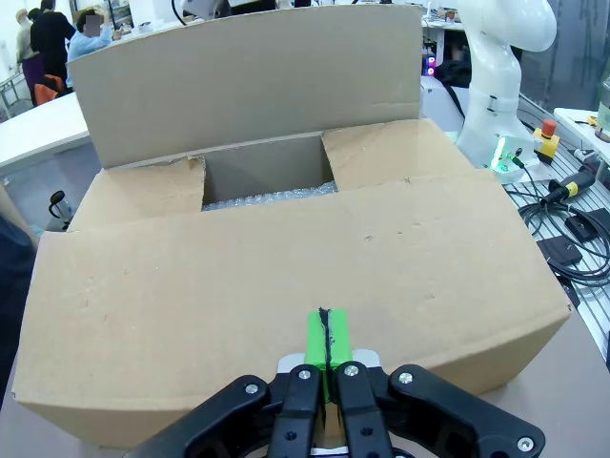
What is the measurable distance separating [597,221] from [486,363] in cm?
59.4

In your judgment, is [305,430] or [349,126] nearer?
[305,430]

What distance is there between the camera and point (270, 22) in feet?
0.89

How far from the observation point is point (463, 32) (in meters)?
1.86

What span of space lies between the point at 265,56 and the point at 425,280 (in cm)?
24.1

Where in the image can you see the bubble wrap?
(272,197)

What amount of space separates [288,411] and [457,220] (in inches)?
6.79

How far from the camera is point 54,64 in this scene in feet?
8.04

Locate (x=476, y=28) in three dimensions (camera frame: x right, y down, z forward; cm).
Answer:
(34.1, -40.2, 53.2)

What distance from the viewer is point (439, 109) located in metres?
1.81

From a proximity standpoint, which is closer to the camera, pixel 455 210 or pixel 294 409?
pixel 294 409

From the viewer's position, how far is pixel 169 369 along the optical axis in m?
0.16

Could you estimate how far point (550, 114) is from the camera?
8.442 ft

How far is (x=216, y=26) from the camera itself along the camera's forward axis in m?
0.27

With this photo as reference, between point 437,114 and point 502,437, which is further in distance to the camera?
point 437,114

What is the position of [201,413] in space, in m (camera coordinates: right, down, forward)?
(-0.027, 0.048, 0.080)

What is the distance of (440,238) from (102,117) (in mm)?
327

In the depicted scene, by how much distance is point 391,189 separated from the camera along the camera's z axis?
230 millimetres
